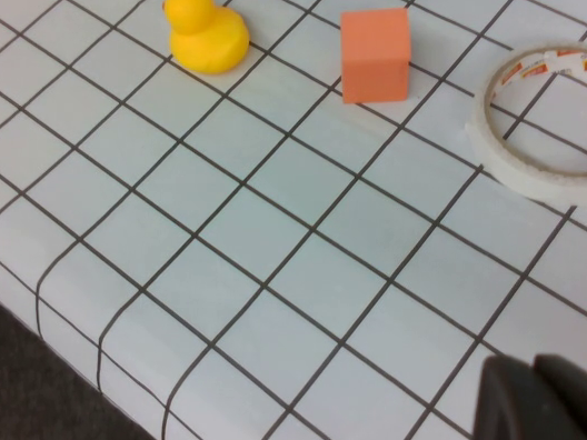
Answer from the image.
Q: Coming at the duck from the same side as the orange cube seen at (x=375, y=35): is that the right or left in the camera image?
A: right
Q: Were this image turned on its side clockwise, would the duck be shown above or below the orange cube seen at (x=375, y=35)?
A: above
